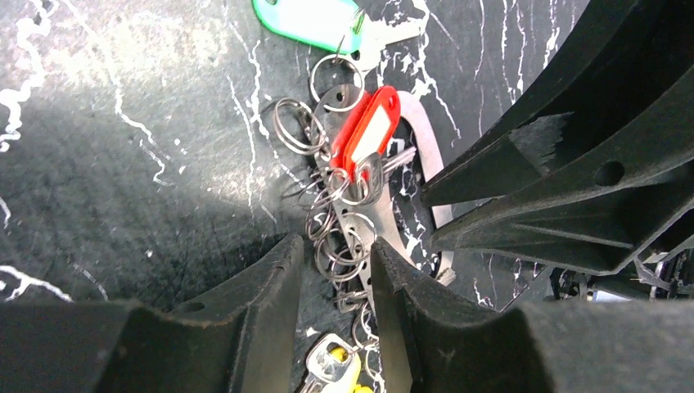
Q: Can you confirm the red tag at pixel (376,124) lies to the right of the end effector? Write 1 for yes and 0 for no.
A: 1
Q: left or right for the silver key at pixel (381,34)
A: Right.
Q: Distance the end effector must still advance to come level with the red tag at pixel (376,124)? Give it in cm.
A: 4.7 centimetres.
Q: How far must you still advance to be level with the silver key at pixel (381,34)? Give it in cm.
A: 8.1 centimetres.
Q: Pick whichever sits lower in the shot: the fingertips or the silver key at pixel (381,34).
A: The fingertips.
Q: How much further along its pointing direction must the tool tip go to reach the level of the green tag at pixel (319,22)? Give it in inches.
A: 2.4 inches.
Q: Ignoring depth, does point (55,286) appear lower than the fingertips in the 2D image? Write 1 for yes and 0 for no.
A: 1.
